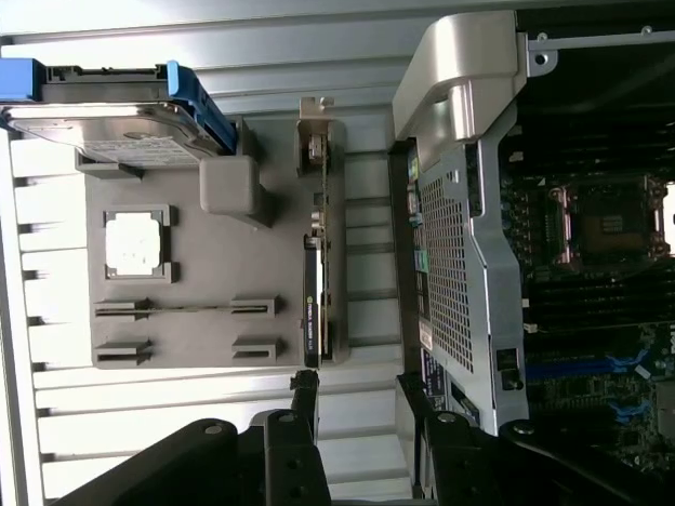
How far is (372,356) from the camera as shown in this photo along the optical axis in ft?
1.202

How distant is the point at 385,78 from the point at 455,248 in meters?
0.196

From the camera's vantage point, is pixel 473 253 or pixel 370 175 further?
pixel 370 175

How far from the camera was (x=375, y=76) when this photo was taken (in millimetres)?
366

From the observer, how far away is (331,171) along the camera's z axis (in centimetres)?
33.9

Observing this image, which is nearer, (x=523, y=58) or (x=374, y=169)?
(x=523, y=58)

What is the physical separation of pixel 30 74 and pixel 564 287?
1.256 ft

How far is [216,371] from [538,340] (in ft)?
0.892

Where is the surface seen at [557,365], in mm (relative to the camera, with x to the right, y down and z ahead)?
(183, 94, 351)

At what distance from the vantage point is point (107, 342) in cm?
35.7

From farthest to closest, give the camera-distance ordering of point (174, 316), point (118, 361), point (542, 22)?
point (174, 316)
point (118, 361)
point (542, 22)

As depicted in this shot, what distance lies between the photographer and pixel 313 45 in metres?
0.364

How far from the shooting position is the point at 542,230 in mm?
348

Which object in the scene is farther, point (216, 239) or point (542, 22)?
point (216, 239)

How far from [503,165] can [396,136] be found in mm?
101

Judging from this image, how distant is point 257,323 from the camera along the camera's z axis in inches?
14.16

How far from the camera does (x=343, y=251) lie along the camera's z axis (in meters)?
0.362

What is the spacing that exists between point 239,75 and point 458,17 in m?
0.222

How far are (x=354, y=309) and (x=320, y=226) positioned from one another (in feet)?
0.353

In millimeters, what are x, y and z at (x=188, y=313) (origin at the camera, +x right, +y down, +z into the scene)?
(-126, 51, 358)

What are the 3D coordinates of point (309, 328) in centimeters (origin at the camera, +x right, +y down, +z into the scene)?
(-1.9, 5.1, 28.7)

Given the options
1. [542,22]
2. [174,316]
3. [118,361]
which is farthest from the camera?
[174,316]

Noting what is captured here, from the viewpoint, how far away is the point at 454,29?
198mm
